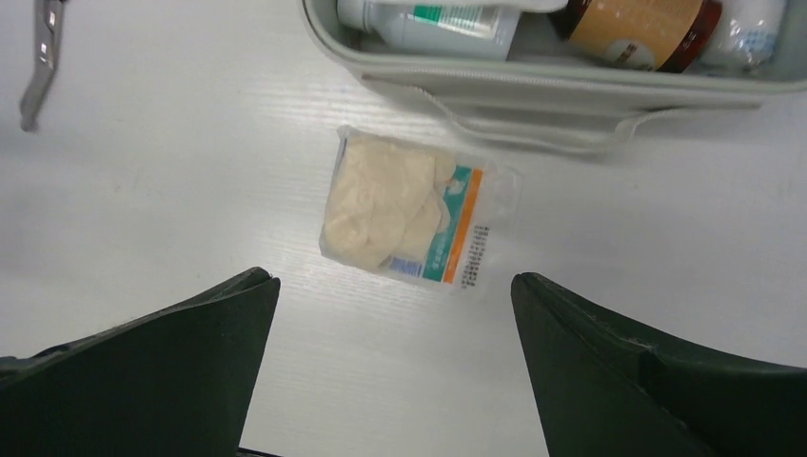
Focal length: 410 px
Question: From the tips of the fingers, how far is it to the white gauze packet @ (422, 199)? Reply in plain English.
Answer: Distance is 13.1 cm.

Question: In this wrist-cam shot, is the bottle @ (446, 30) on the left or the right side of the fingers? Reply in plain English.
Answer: Easy: right.

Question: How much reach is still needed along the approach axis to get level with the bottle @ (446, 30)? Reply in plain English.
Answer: 13.3 cm ahead.

